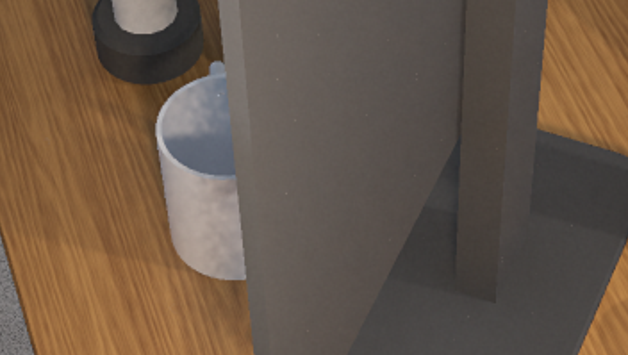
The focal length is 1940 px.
The depth at the surface at (x=568, y=11) is 129.0 centimetres.
The depth at the surface at (x=573, y=234) is 115.7 centimetres.
The depth at the monitor @ (x=371, y=107) is 85.6 centimetres.
